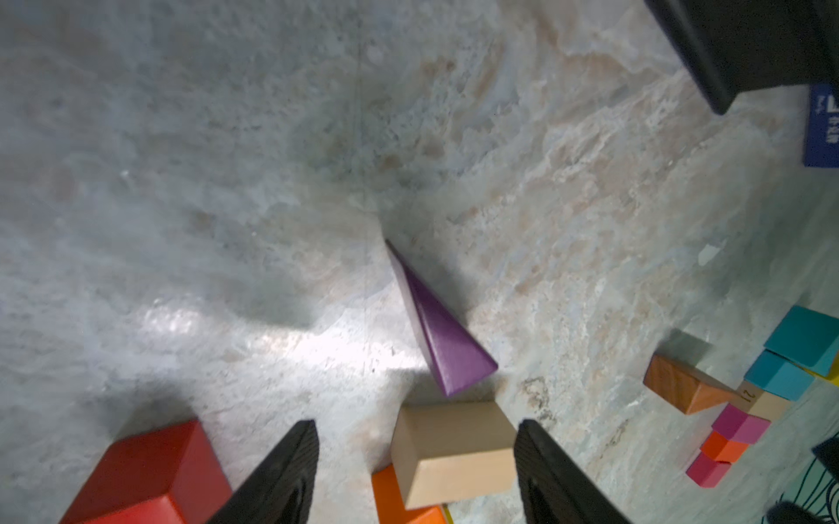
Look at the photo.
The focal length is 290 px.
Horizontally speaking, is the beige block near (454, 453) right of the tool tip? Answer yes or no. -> yes
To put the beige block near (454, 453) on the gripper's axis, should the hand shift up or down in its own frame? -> You'd move down.
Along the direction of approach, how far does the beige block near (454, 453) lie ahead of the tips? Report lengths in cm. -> About 1.9 centimeters.
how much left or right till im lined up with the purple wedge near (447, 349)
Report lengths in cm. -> I'd say 1.2 centimeters right.
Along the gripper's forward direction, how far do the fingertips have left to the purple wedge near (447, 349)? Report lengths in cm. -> Around 2.1 centimeters to go.
